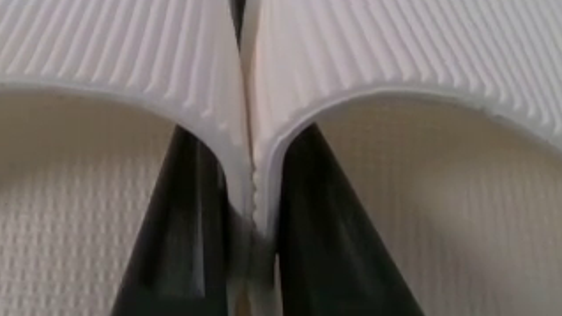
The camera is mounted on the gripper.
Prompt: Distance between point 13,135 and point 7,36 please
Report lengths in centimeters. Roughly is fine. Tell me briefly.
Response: 4 centimetres

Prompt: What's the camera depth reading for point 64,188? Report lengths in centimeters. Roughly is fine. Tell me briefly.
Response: About 13 centimetres from the camera.

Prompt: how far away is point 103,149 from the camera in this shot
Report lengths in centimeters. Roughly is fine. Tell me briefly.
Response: 14 centimetres.

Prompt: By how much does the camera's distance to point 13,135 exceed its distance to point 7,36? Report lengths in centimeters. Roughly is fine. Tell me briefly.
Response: Looks like 3 centimetres.

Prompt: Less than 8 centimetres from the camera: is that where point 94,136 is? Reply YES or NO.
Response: NO

